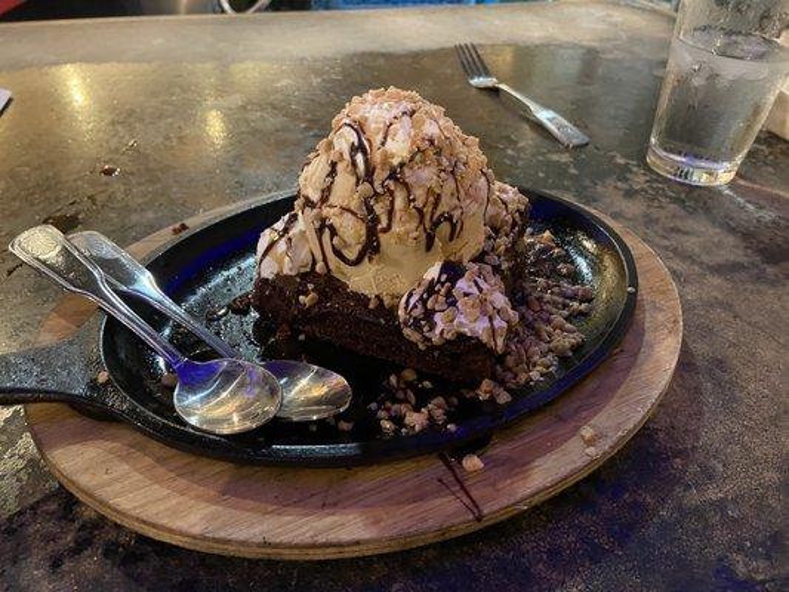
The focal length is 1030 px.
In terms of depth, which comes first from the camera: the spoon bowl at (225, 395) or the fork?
Between the spoon bowl at (225, 395) and the fork, the one more in the foreground is the spoon bowl.
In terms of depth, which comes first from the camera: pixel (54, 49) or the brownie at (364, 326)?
Between pixel (54, 49) and the brownie at (364, 326), the one more in the foreground is the brownie at (364, 326).
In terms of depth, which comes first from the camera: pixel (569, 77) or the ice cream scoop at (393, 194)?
Between pixel (569, 77) and the ice cream scoop at (393, 194), the one more in the foreground is the ice cream scoop at (393, 194).
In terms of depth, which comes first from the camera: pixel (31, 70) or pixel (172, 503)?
Between pixel (31, 70) and pixel (172, 503), the one more in the foreground is pixel (172, 503).
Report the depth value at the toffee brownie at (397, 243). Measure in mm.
The depth of the toffee brownie at (397, 243) is 439 mm.
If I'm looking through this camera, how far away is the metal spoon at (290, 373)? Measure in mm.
Along the camera's viewing axis, the metal spoon at (290, 373) is 421 mm out.
